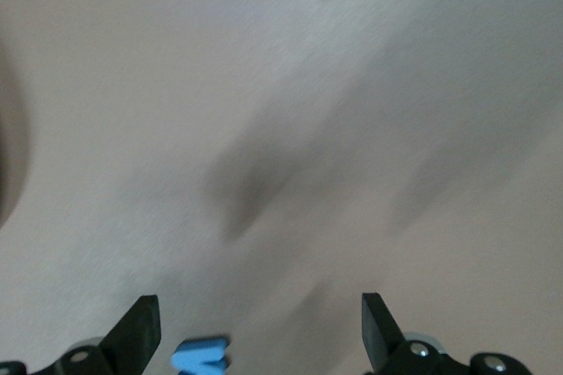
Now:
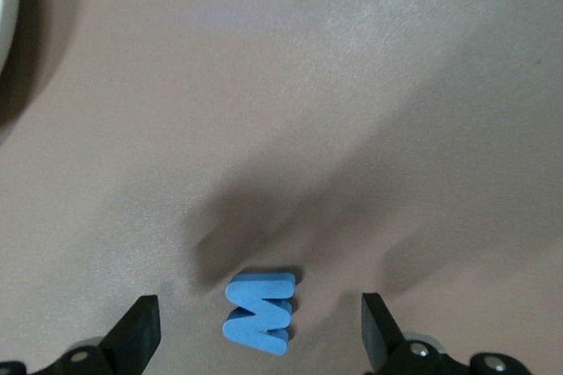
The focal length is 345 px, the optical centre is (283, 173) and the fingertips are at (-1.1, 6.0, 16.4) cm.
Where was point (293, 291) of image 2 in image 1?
[224, 353]
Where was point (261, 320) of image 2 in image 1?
out of view
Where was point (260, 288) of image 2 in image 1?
[197, 355]
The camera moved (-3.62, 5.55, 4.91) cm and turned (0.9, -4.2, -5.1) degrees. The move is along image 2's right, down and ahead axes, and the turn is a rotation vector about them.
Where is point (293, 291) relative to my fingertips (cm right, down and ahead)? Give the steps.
Match in image 1: (224, 353)
Lens distortion: small
With the camera's turn undone = (224, 353) rotated by (-0.9, 4.2, 5.1) degrees = (233, 353)
Shift in y = 353 - 291 = 62 px
Pixels from centre = 353 - 173 = 180 px
Depth = (focal length * move down - pixels from centre * move ahead) / shift = (345 * 5.55 - 180 * 4.91) / 62 = (1914.75 - 883.8) / 62 = 1030.95 / 62 = 16.6 cm
Right of the camera = (x - centre x) * depth / focal length = (293 - 283) * 16.6 / 345 = 0.5 cm
Down from the camera = (y - centre y) * depth / focal length = (291 - 173) * 16.6 / 345 = 5.7 cm
Offset = (right, down, depth) - fingertips = (0.5, 5.7, 16.6) - (-1.1, 6.0, 16.4) = (1.6, -0.3, 0.2) cm
Would closing now pinch that exact spot? yes
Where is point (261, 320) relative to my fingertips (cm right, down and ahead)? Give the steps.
Match in image 1: out of view, so can't triangulate
Estimated depth ≈ 16.0 cm
Right of the camera = (x - centre x) * depth / focal length = (261 - 283) * 16.0 / 345 = -1.0 cm
Down from the camera = (y - centre y) * depth / focal length = (320 - 173) * 16.0 / 345 = 6.8 cm
Offset = (right, down, depth) - fingertips = (-1.0, 6.8, 16.0) - (-1.1, 6.0, 16.4) = (0.1, 0.8, -0.4) cm
Would closing now pinch that exact spot? yes
